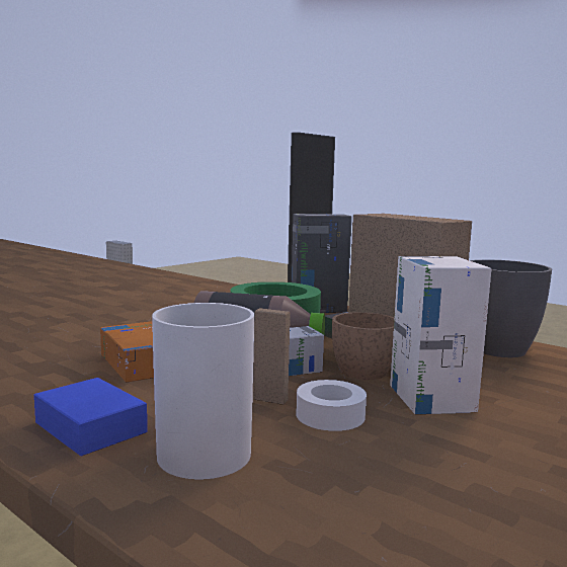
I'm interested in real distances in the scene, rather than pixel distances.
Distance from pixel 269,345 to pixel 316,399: 5.9 cm
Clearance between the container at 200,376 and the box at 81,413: 2.2 cm
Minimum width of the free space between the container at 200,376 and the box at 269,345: 6.5 cm
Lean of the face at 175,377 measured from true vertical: 1 deg
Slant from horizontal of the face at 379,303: 90 deg
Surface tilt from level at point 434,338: 90 deg
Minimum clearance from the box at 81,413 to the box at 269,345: 9.6 cm
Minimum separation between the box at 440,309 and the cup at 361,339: 0.9 cm
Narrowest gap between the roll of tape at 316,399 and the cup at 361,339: 5.2 cm
